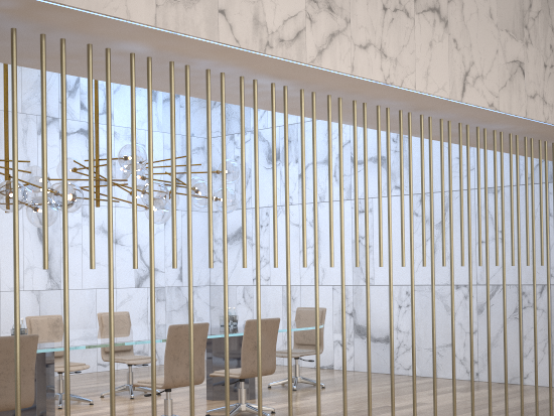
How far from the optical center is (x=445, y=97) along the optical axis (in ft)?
18.4

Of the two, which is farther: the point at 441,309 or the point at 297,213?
the point at 297,213

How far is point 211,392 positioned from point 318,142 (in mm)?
4876

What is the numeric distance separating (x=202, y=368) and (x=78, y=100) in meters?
6.34

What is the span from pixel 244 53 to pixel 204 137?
10.9 meters

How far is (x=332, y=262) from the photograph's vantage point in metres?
5.10

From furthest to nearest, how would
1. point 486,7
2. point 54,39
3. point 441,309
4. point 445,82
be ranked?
point 441,309 → point 486,7 → point 445,82 → point 54,39

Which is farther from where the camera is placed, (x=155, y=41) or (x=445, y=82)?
(x=445, y=82)

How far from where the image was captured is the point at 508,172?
1151cm

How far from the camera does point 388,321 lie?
1260 cm

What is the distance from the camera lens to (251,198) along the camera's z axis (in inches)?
570

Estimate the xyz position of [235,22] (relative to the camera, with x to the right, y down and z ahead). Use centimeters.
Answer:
(-20, -86, 423)

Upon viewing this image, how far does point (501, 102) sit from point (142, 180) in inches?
169

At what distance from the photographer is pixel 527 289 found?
1125 cm

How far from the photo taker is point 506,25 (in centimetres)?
623

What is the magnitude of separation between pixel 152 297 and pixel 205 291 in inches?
430

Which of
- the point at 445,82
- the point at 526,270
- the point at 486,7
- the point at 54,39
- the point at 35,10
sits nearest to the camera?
the point at 35,10

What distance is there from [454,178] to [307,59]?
7.73 meters

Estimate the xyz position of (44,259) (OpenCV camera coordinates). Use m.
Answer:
(-0.97, 0.21, 3.67)

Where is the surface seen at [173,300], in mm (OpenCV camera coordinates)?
(-1679, 1507, 14402)

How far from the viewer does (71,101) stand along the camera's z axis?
13164 millimetres

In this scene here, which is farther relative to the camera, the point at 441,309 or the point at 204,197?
the point at 441,309

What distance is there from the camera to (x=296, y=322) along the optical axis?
1084cm
